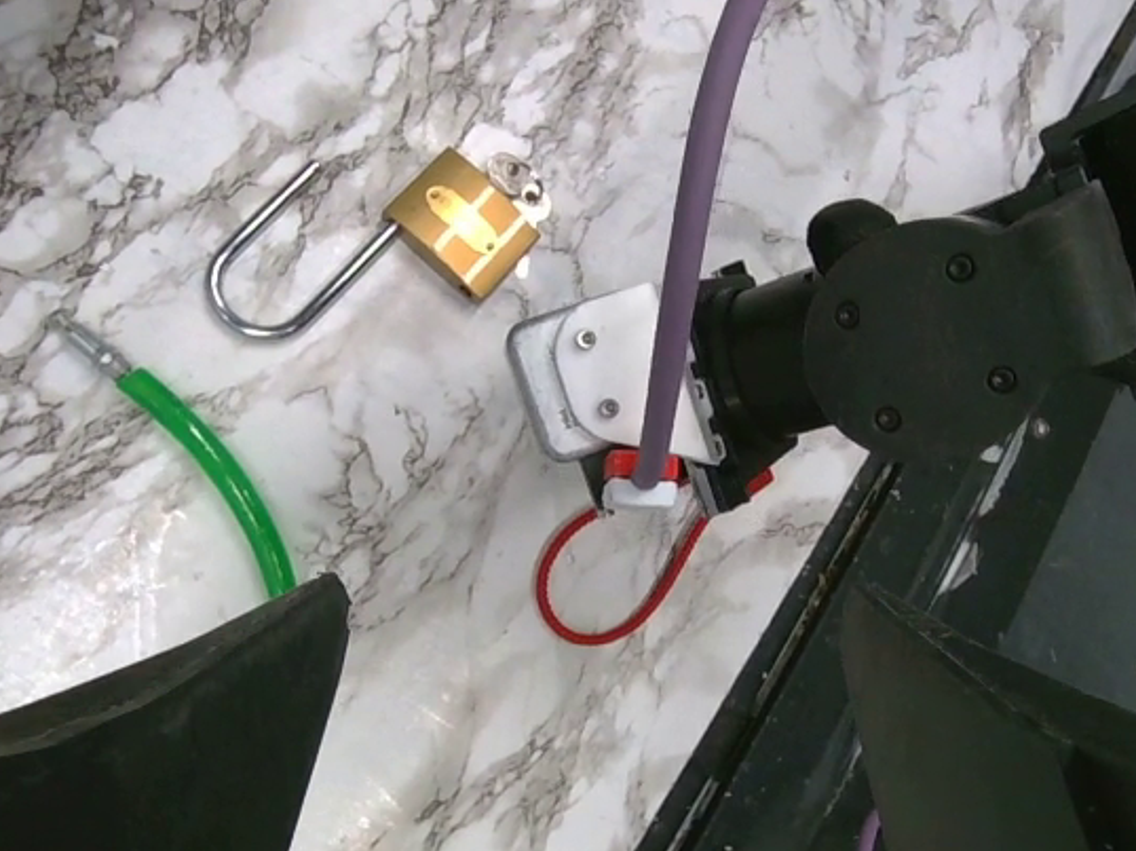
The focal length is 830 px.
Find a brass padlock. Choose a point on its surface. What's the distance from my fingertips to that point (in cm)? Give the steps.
Where the fingertips would meet: at (593, 606), depth ≈ 14.9 cm
Brass padlock: at (457, 218), depth ≈ 36.8 cm
Ahead = object depth − fingertip depth = 36.8 − 14.9 = 21.9 cm
Right of the fingertips ≈ -7.0 cm
Down from the fingertips ≈ -14.5 cm
Straight-line distance = √(ahead² + right² + down²) = √(21.9² + (-7.0)² + (-14.5)²) = 27.2 cm
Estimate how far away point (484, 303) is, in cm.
39.0
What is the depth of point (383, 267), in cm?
37.1
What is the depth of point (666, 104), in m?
0.433
